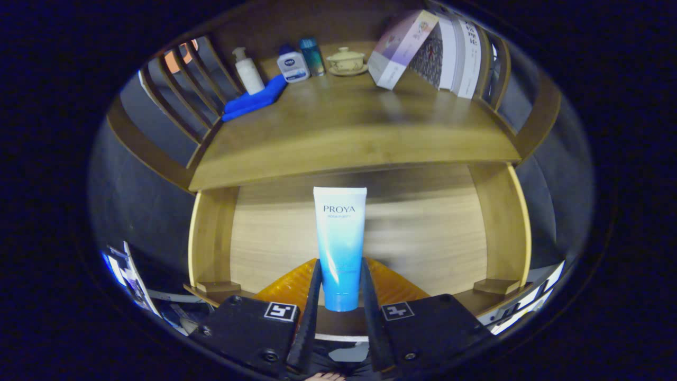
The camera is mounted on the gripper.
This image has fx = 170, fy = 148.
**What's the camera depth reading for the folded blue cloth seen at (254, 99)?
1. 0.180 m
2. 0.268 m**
2

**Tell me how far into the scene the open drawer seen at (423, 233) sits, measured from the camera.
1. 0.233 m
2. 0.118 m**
1

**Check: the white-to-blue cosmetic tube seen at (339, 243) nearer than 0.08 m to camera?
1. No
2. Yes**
1

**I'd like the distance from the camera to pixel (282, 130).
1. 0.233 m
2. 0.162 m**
1

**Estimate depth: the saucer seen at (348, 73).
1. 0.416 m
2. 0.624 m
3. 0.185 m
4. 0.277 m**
4

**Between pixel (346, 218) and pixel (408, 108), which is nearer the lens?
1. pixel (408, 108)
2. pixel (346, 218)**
2

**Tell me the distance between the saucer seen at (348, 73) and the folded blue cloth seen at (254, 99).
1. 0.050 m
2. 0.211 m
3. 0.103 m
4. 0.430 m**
2

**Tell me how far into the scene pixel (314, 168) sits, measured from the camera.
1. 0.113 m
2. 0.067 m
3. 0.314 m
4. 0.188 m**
4

